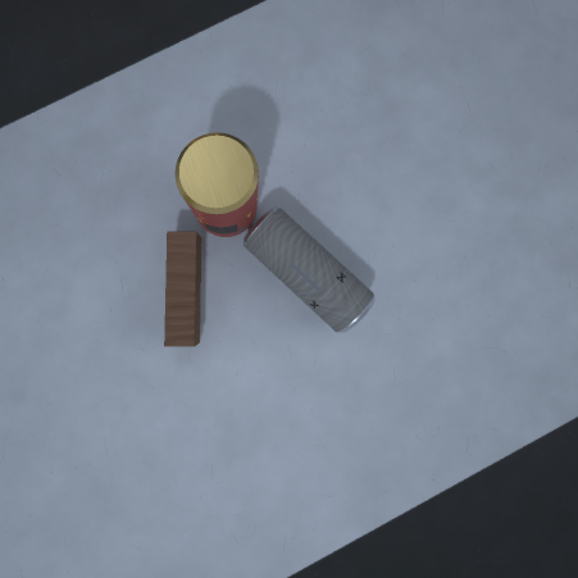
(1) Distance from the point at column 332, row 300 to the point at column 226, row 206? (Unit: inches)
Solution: 5.4
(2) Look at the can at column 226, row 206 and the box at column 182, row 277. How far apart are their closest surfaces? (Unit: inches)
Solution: 0.4
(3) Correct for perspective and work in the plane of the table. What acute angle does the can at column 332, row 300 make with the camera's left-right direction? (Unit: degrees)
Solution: 43
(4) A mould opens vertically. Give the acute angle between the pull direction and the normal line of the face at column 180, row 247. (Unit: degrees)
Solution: 0
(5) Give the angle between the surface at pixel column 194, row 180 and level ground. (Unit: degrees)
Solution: 0
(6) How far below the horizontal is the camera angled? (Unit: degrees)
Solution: 85
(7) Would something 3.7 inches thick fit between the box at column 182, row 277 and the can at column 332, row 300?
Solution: no
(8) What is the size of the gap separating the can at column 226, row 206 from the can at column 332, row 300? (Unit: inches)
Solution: 0.3
